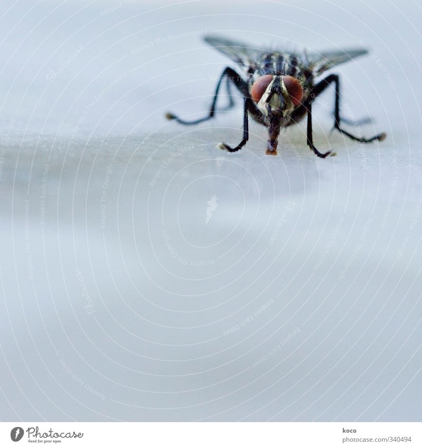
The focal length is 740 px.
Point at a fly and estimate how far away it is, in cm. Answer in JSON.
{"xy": [278, 89], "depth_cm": 4.9}
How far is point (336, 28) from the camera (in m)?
0.049
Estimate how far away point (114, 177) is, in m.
0.050
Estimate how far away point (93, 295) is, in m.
0.050
